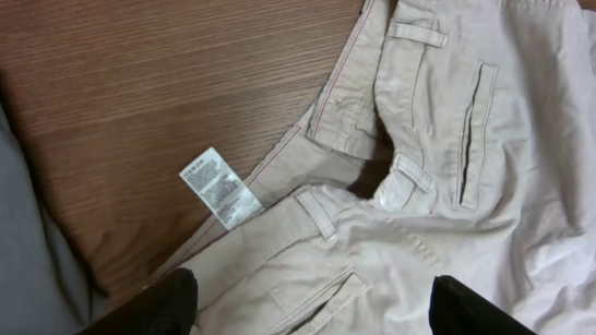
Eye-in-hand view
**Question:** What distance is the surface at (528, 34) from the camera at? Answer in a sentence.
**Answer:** The distance between the lens and the surface at (528, 34) is 0.341 m.

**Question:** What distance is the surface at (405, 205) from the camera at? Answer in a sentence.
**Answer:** The distance between the lens and the surface at (405, 205) is 0.329 m.

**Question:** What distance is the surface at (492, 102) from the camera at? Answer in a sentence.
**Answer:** The distance between the lens and the surface at (492, 102) is 0.342 m.

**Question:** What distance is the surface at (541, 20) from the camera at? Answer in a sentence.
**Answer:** The distance between the lens and the surface at (541, 20) is 0.340 m.

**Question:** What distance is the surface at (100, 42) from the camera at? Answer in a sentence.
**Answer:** The distance between the lens and the surface at (100, 42) is 0.303 m.

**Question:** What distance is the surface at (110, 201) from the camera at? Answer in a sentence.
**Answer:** The distance between the lens and the surface at (110, 201) is 0.307 m.

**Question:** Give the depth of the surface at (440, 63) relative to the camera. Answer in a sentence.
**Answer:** The range from the camera to the surface at (440, 63) is 0.335 m.

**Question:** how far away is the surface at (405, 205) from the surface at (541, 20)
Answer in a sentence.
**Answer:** A straight line from the surface at (541, 20) to the surface at (405, 205) would be 0.235 m long.

